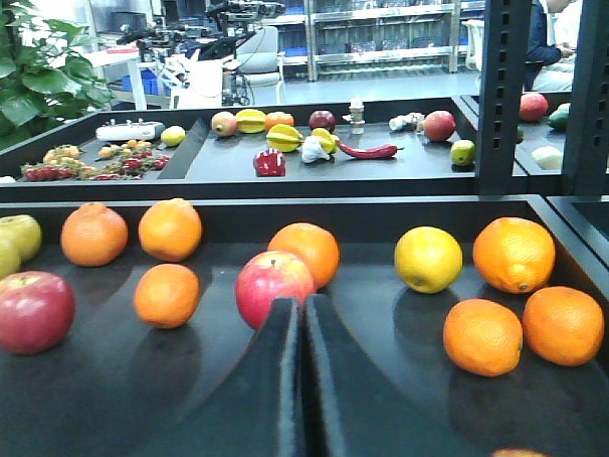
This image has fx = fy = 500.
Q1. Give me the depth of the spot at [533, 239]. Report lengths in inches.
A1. Roughly 22.8 inches from the viewpoint.

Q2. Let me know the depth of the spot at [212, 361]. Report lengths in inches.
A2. 21.8 inches, roughly.

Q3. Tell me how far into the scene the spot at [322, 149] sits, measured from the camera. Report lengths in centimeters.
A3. It's about 110.7 centimeters away.

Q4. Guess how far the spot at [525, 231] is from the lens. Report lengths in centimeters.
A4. I'd say 58.8 centimeters.

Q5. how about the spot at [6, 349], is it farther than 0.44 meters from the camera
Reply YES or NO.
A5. YES

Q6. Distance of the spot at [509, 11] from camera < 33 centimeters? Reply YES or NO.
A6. NO

